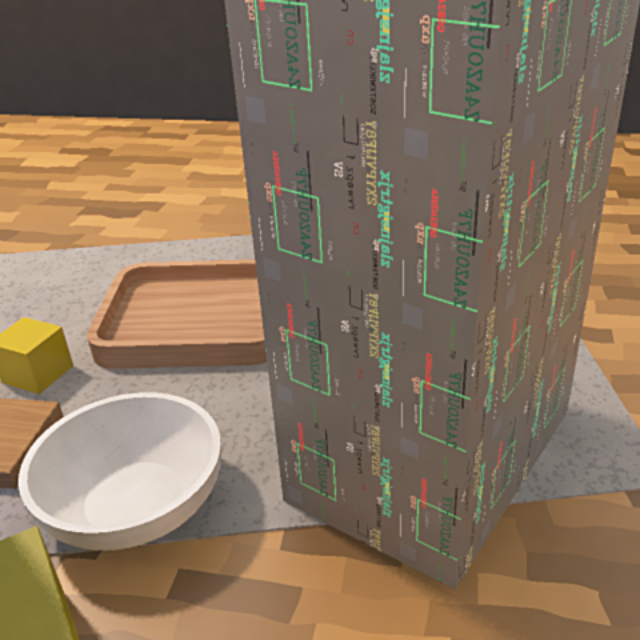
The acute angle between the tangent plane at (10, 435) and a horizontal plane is 0°.
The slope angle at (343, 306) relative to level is 90°.
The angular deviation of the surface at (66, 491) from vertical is 52°.
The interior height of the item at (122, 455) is 3 centimetres.
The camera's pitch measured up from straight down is 56°.
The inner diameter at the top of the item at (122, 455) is 9 centimetres.
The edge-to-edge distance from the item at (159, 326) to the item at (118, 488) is 6 centimetres.
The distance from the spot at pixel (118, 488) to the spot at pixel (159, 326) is 14 centimetres.
